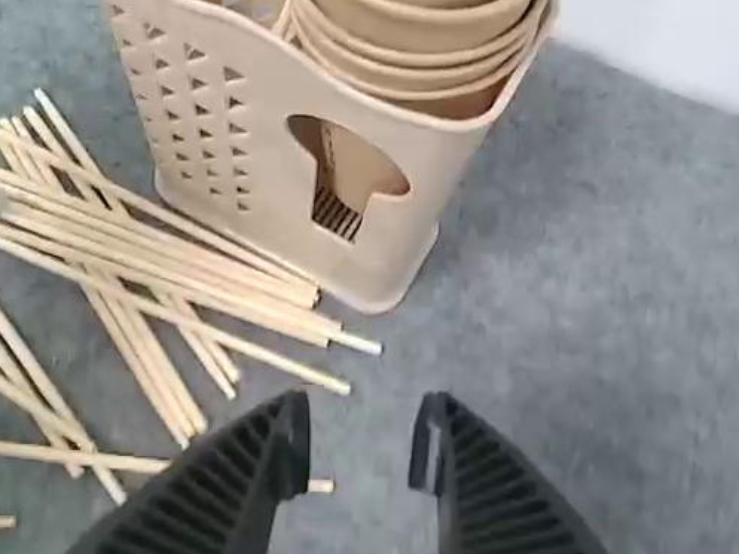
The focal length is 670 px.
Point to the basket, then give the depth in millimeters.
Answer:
(246, 153), 267 millimeters

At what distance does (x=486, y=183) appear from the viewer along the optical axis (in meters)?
0.381

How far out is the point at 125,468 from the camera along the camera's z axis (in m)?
0.290

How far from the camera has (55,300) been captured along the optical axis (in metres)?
0.318

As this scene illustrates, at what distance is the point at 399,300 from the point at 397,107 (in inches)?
5.92

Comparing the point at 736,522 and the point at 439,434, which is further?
the point at 736,522

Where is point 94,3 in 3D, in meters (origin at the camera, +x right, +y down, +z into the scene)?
(-0.159, -0.158, 0.394)

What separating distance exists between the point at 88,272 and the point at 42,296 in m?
0.024

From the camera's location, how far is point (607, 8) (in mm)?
410

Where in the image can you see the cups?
[423,12]

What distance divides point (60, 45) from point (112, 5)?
0.577 ft

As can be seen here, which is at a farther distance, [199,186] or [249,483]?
[199,186]

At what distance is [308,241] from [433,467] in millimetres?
195

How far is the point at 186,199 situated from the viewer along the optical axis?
340 mm

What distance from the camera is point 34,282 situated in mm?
320

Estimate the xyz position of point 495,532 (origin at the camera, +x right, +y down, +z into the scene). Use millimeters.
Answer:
(18, 36, 93)

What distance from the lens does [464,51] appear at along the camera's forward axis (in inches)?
7.36

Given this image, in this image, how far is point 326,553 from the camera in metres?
0.289
